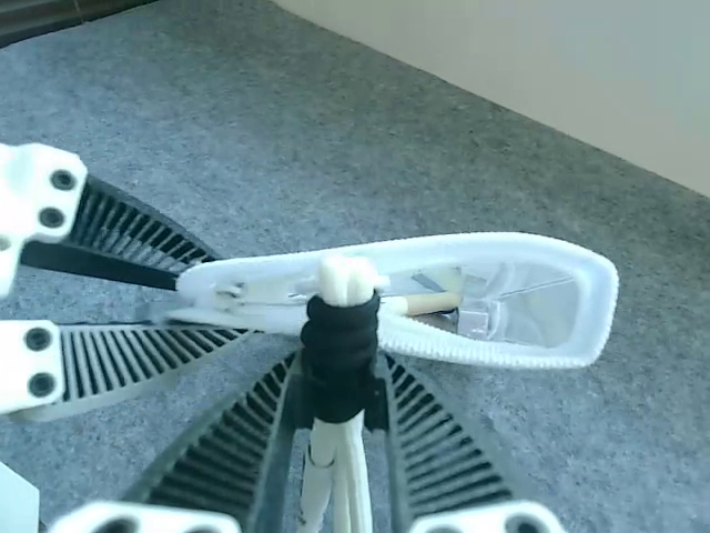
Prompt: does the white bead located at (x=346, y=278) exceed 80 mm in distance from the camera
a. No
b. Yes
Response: b. Yes

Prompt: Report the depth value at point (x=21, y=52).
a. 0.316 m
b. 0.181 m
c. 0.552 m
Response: c. 0.552 m

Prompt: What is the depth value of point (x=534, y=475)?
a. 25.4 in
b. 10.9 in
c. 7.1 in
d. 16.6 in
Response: b. 10.9 in

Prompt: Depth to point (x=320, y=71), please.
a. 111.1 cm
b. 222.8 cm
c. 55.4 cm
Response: c. 55.4 cm

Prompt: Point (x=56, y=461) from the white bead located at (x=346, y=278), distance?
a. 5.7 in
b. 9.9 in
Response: b. 9.9 in

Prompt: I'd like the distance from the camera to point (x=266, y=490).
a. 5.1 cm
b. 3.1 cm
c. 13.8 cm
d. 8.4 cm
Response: d. 8.4 cm

